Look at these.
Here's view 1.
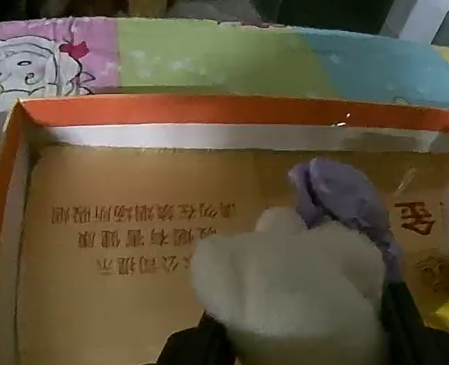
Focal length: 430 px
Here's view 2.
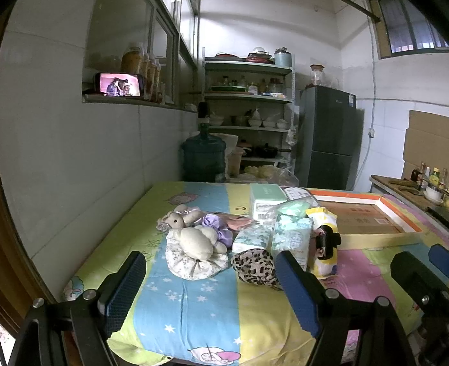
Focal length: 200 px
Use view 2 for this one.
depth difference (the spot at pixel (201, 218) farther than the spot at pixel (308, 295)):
30.6 centimeters
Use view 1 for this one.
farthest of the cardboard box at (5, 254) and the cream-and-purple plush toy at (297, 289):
the cardboard box
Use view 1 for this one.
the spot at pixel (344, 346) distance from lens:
8.8 centimeters
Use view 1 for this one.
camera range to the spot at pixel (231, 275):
10.2 centimeters
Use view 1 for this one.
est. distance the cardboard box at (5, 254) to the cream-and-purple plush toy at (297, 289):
10.3 centimeters
